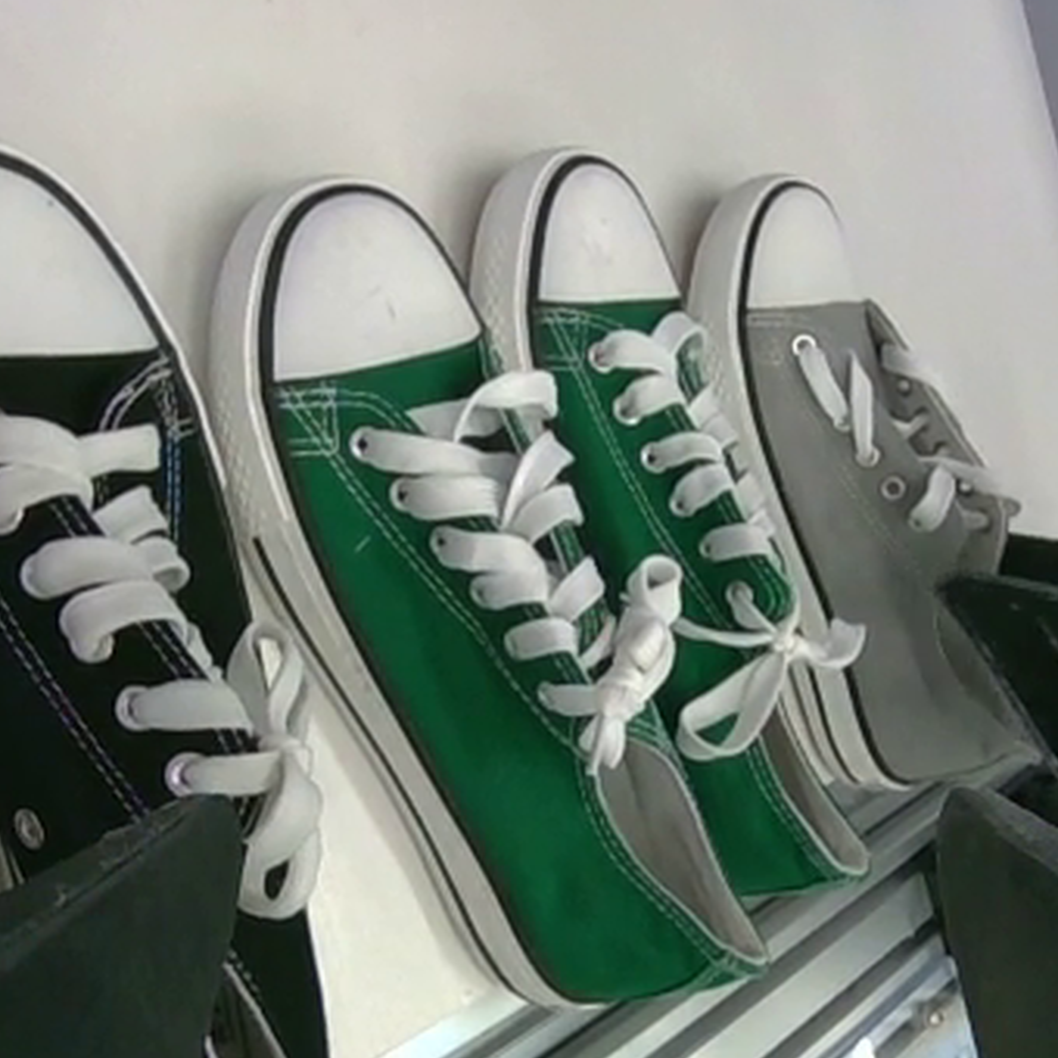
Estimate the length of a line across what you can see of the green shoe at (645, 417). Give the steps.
True size ≈ 25.0 cm
Endpoints: (532, 159), (848, 877)
Size in the image = √((848 - 532)² + (877 - 159)²) = 784 px
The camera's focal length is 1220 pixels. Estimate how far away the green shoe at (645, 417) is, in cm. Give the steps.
Distance from the camera = focal length · true size / size in the image = 1220 · 25.0 / 784 = 38.9 cm
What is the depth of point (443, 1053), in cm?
36.6
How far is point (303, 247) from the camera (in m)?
0.32
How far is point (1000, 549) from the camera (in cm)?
46.0
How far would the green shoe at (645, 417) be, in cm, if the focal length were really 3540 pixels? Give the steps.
Distance from the camera = focal length · true size / size in the image = 3540 · 25.0 / 784 = 112.9 cm
